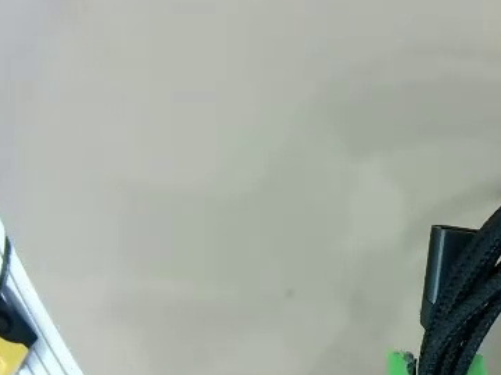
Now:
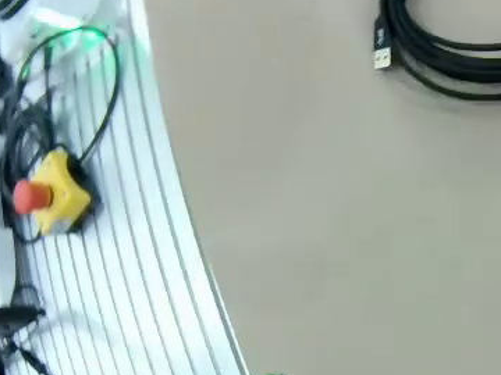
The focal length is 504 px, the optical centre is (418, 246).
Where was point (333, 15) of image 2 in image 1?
[327, 325]
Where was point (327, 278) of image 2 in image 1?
out of view
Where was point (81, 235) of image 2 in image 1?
[30, 369]
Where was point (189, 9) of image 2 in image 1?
[71, 253]
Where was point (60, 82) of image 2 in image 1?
out of view
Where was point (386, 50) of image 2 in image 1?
out of view
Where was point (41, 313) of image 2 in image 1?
out of view
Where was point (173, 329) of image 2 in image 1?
out of view
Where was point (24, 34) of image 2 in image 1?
out of view
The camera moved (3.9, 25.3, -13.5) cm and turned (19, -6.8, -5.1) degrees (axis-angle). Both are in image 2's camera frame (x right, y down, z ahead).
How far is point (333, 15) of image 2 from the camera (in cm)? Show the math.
Same point in image 1: (327, 325)
Lens distortion: too large to triangulate
Depth by eye ~ 31.8 cm
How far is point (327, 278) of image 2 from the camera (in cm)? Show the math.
Same point in image 1: out of view, so can't triangulate
Depth by eye ~ 30.8 cm
